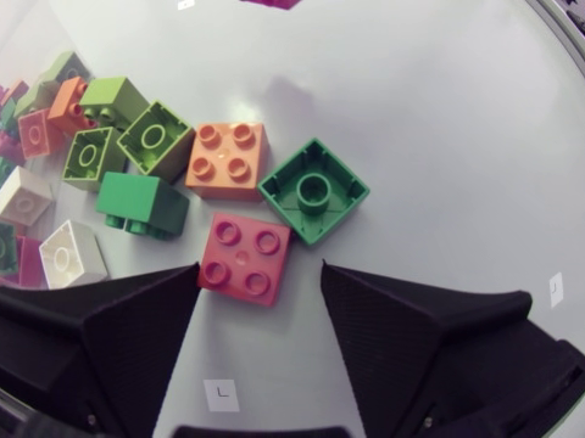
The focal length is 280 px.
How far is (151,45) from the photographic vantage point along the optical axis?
161 millimetres

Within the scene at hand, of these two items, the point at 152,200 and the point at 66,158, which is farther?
the point at 66,158

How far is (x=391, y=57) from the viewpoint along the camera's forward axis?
0.473ft

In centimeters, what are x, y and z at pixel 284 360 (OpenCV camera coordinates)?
(-0.2, 6.3, 11.2)

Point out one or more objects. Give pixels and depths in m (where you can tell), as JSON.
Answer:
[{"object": "orange brick", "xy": [227, 158], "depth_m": 0.114}, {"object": "dark green brick", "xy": [311, 192]}, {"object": "red brick", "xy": [245, 258], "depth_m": 0.104}]

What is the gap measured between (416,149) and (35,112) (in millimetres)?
223

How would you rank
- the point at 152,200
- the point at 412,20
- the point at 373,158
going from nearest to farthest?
the point at 152,200 < the point at 373,158 < the point at 412,20

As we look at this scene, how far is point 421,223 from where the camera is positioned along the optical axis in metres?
0.12

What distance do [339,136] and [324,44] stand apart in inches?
2.75

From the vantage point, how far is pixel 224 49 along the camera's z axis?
0.15 m

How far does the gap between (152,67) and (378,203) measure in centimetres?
17.1

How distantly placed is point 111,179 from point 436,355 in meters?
0.13

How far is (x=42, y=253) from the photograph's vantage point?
0.10 meters

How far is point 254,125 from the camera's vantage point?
0.381 ft

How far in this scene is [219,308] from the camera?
11.8 centimetres

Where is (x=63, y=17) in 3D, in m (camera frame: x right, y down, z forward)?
(-0.311, -0.280, 0.204)

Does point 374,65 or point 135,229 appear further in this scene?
point 374,65

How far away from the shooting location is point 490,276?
0.11 metres
